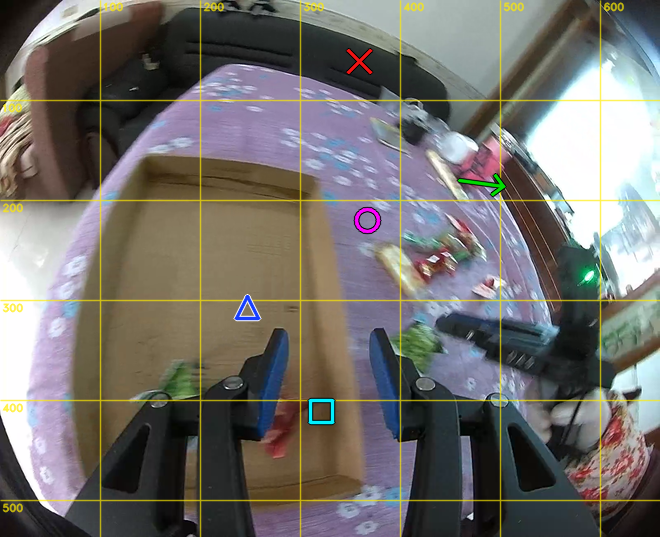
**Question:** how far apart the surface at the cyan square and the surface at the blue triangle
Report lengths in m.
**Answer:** 0.107

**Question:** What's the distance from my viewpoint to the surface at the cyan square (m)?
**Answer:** 0.187

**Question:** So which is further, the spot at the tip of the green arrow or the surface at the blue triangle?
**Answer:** spot at the tip of the green arrow

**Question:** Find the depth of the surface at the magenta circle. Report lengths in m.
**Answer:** 0.326

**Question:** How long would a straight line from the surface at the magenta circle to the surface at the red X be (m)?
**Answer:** 1.311

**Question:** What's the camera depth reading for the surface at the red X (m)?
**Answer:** 1.035

